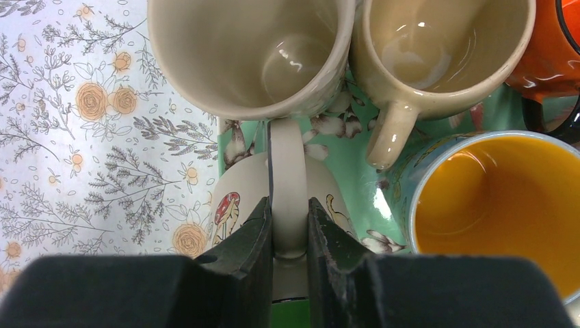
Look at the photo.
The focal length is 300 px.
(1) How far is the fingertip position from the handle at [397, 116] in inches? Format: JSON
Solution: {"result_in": 3.2}
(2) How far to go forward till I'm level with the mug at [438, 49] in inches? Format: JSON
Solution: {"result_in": 5.4}
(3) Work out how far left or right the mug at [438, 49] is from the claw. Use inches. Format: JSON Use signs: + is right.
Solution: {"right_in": 4.5}
